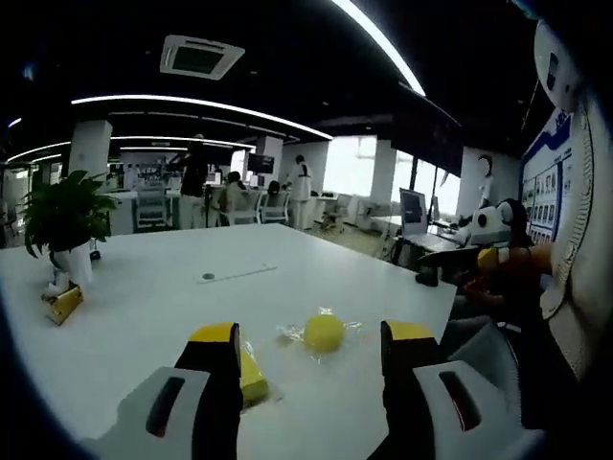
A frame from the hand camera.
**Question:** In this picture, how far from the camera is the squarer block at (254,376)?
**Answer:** Approx. 0.225 meters.

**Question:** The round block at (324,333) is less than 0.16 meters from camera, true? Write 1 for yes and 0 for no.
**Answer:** 0

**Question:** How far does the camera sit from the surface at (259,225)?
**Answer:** Approx. 1.309 meters.

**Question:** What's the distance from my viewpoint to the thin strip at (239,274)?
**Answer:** Approx. 0.613 meters.

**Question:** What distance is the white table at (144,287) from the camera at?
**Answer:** Approx. 0.405 meters.

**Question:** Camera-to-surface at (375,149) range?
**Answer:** Approx. 5.025 meters.

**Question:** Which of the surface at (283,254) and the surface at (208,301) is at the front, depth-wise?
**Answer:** The surface at (208,301).

